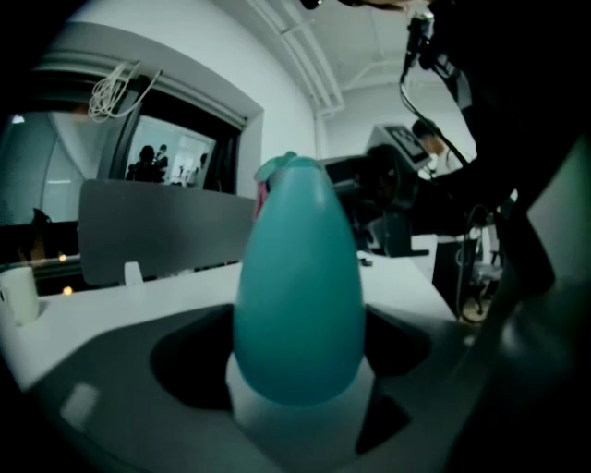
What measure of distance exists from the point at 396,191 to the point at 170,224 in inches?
17.98

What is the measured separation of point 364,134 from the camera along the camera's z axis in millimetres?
1524

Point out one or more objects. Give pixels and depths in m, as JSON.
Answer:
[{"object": "teal spray bottle", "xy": [298, 277], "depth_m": 0.056}]

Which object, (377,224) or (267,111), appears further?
(267,111)

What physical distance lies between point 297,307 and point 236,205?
1.589 feet

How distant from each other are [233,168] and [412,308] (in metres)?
1.144

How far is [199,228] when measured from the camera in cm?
35.8

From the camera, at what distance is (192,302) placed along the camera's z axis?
20.2 centimetres

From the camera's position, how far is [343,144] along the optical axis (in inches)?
66.80

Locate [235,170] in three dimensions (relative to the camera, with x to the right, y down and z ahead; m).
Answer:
(-0.446, -0.475, 0.890)

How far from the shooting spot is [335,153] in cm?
176.6

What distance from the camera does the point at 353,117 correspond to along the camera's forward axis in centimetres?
157.4

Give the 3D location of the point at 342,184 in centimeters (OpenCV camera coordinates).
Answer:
(3.8, -4.4, 11.0)

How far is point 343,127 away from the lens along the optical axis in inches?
65.66

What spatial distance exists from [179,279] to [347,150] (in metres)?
2.153

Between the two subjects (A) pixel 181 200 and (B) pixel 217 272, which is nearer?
(A) pixel 181 200

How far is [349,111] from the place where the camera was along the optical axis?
1586 millimetres

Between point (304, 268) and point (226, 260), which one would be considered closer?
point (304, 268)
